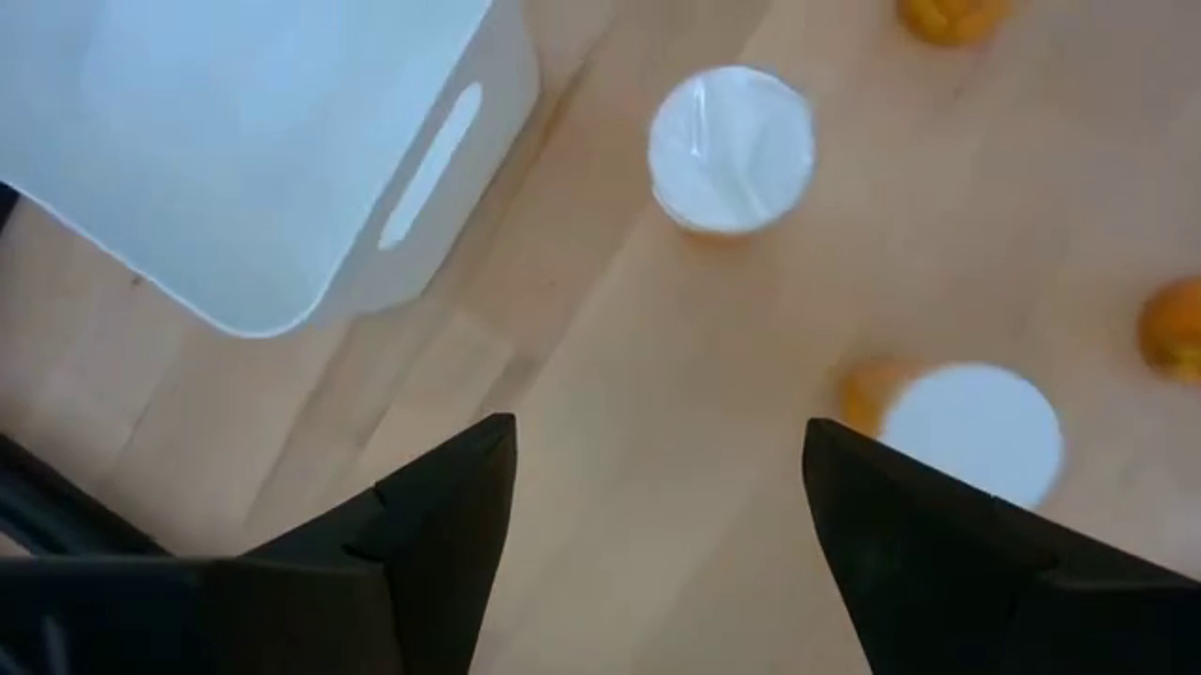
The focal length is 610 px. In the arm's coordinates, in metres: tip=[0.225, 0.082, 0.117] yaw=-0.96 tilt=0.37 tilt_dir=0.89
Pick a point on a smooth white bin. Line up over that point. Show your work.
Smooth white bin: at (259, 139)
Going straight down, the gripper lands at: (668, 396)
Error right in the image ≈ -0.162 m
Error up in the image ≈ 0.104 m
Image right, in the arm's axes = (cos(yaw), sin(yaw)) = (cos(-0.96), sin(-0.96)) = (0.574, -0.819)
Image up, in the arm's axes = (-sin(yaw), cos(yaw)) = (0.819, 0.574)
Move = error right × image right + error up × image up = -0.162 × (0.574, -0.819) + 0.104 × (0.819, 0.574) = (-0.008, 0.192) m
Goal = tip + move = (0.225, 0.082) + (-0.008, 0.192) = (0.217, 0.274) m
Distance to move = √((-0.008)² + 0.192²) = 0.192 m
Lined up to begin with (within 0.02 m)? 0.192 ≥ 0.02, so no
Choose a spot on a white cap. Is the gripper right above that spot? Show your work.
White cap: at (969, 420)
Going straight down, the gripper lands at: (668, 396)
Error right in the image ≈ 0.081 m
Error up in the image ≈ -0.002 m
Image right, in the arm's axes = (cos(yaw), sin(yaw)) = (cos(-0.96), sin(-0.96)) = (0.574, -0.819)
Image up, in the arm's axes = (-sin(yaw), cos(yaw)) = (0.819, 0.574)
Move = error right × image right + error up × image up = 0.081 × (0.574, -0.819) + (-0.002) × (0.819, 0.574) = (0.045, -0.067) m
Goal = tip + move = (0.225, 0.082) + (0.045, -0.067) = (0.270, 0.015) m
Distance to move = √(0.045² + (-0.067)²) = 0.081 m
Lined up (within 0.02 m)? 0.081 ≥ 0.02, so no
